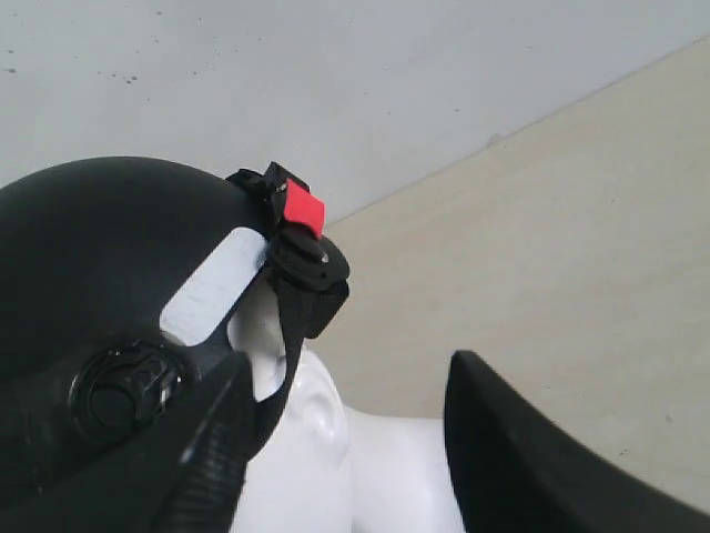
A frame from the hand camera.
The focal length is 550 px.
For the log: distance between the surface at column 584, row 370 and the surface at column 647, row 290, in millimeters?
About 82 mm apart.
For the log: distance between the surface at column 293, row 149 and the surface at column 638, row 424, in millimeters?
About 480 mm apart.
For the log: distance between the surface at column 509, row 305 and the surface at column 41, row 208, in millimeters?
About 410 mm apart.
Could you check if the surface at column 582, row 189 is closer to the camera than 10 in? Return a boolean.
False
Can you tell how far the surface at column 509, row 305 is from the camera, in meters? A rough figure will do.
It's about 0.52 m away.
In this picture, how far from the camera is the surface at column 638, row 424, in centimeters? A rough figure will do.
Roughly 39 cm from the viewpoint.
